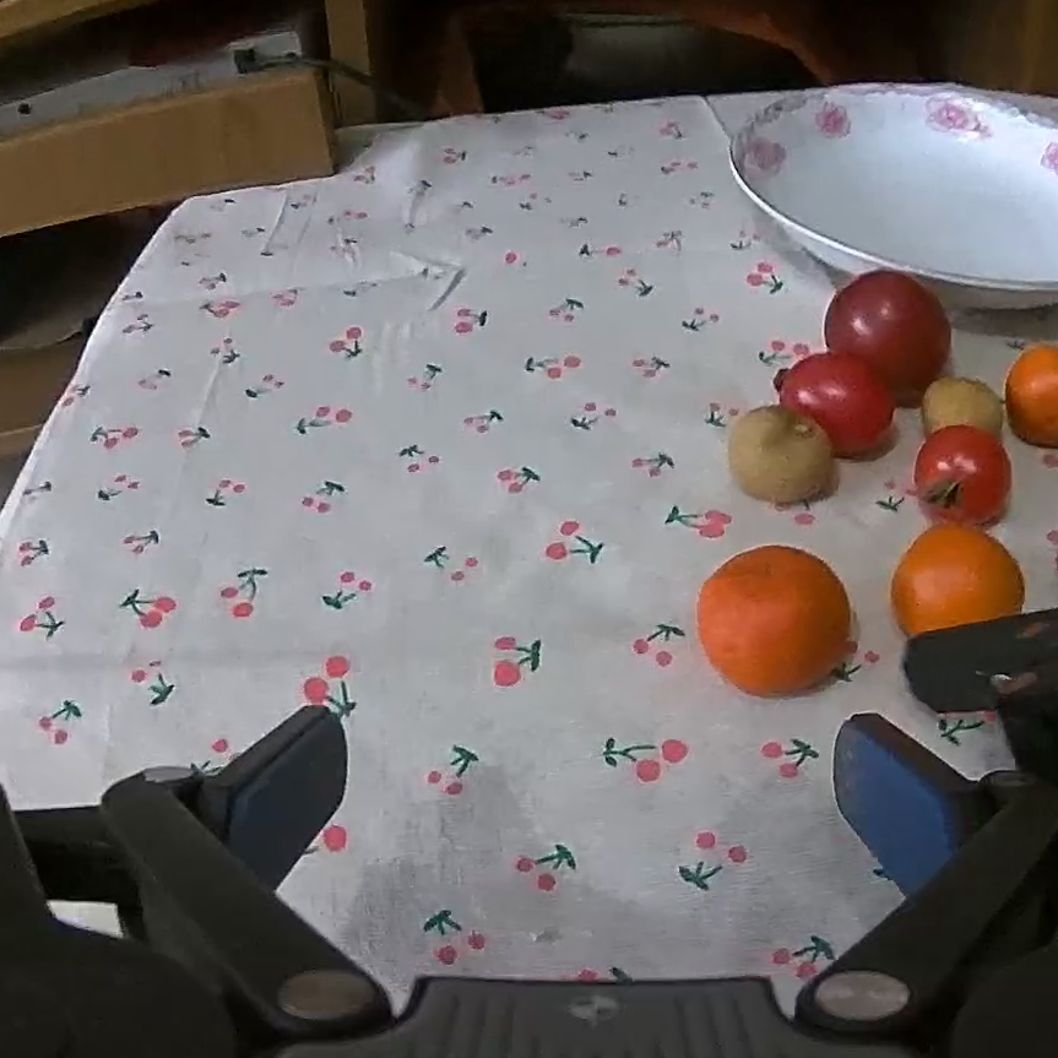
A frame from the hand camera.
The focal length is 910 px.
1. Express, in the camera's frame, the shift needed to bring the small brown fruit at 777,449 to the location of the wooden TV stand at 988,6: left/right, up/down, forward/back. (in inches) Positive means right and down and forward. Return JSON.
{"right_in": 8.6, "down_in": -12.7, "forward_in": 10.1}
2. Relative to the small brown fruit at 777,449, tell me if the plate at 954,189 is right or left in the image. Return JSON.
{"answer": "right"}
3. The small brown fruit at 777,449 stays put; to reach it, must the plate at 954,189 move farther from the camera or closer to it? Return JSON.
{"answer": "closer"}
4. From what you can see, is the small brown fruit at 777,449 narrow enough to fit between fingers opened to 0.6 inches? Return JSON.
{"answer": false}
5. To reach the wooden TV stand at 988,6 in this image, which way should the plate at 954,189 go vertically? Return JSON.
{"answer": "up"}
